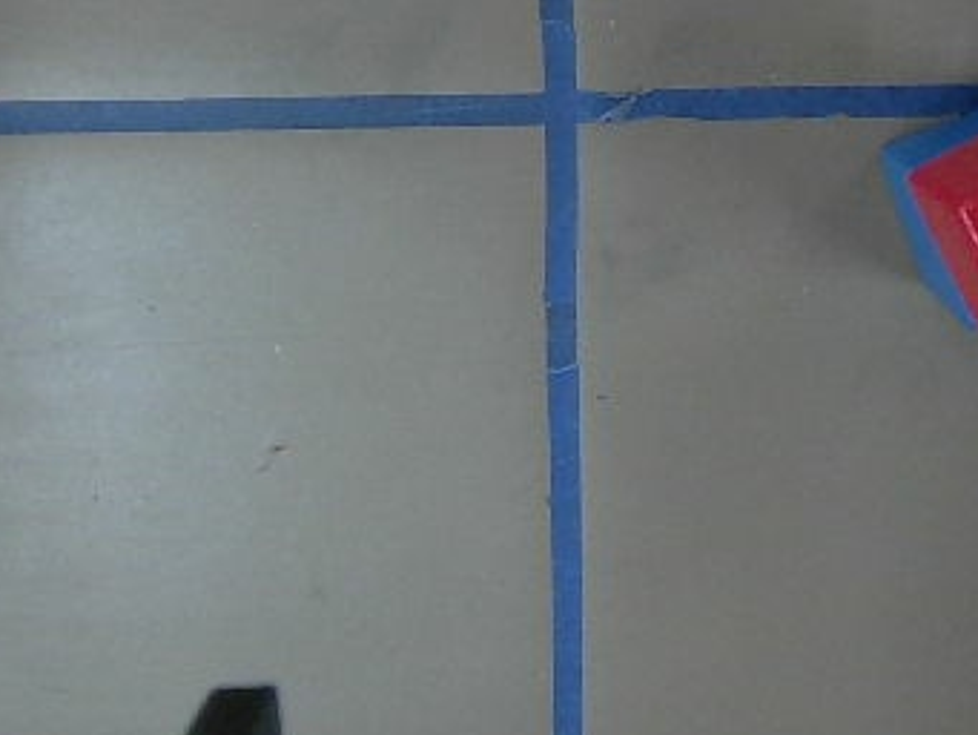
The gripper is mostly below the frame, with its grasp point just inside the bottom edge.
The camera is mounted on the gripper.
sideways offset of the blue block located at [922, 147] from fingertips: right by 9 cm
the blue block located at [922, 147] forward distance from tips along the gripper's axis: 24 cm
